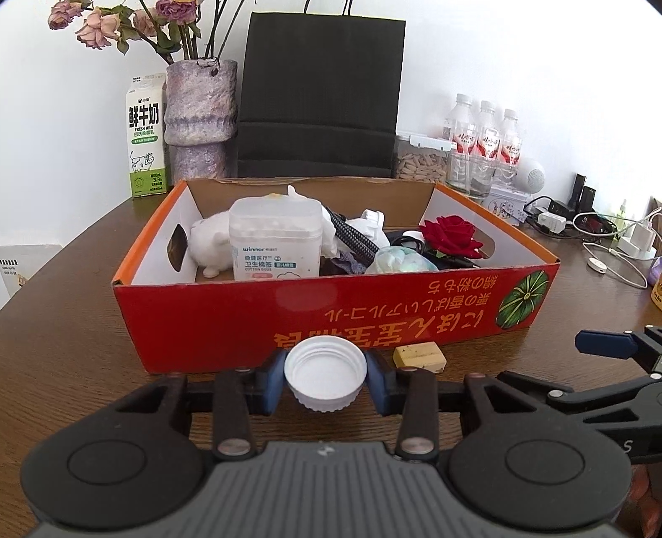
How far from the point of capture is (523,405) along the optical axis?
0.07 meters

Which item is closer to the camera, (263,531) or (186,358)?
(263,531)

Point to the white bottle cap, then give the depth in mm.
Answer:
[325, 371], 130 mm

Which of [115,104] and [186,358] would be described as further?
[115,104]

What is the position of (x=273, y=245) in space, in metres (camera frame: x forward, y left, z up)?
(0.211, 0.039, 0.016)

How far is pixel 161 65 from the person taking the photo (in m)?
0.47

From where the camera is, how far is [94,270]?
0.907 feet

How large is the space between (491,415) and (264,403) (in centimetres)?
6.8

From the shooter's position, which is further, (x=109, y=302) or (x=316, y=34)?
(x=316, y=34)

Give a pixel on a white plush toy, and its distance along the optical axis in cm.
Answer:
(210, 247), 26.5 cm

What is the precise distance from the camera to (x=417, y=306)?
0.19 m

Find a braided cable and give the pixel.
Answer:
(355, 239)

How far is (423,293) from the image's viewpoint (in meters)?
0.19

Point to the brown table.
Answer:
(57, 333)

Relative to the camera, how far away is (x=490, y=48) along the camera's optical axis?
0.48 m

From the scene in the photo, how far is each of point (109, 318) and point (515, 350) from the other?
0.35 m

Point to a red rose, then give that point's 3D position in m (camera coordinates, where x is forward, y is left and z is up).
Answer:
(451, 235), at (0.267, -0.108, 0.031)

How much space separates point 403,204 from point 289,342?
29.0 cm

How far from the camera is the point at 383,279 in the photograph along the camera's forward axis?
17.2 centimetres

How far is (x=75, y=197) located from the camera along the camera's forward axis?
0.58 meters

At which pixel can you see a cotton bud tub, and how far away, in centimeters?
(275, 241), 21.0 centimeters

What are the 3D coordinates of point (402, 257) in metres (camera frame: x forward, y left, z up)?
(0.220, -0.051, 0.008)
